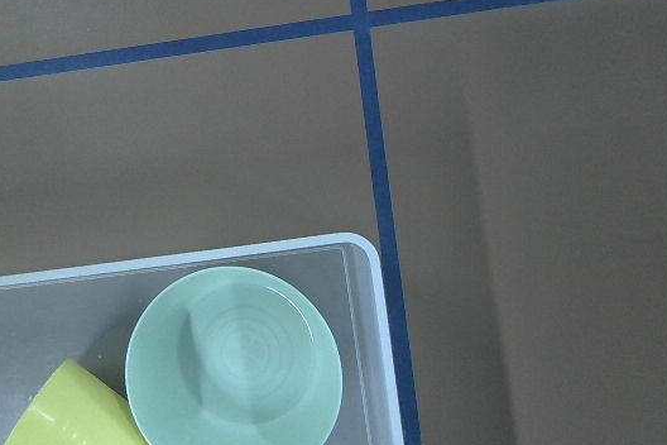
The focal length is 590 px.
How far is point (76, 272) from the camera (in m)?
0.28
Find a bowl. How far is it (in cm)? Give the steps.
Pixel: (234, 365)
Edge pixels: (124, 367), (340, 367)
Size in pixels = 340 - 124 = 216 px
Actual size ~ 12.1 cm
Distance = focal length * actual size / size in pixels = 590 * 12.1 / 216 = 33.1 cm
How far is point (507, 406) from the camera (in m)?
0.35
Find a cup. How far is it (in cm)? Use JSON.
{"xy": [66, 426], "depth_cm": 32.7}
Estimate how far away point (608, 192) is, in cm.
34.4
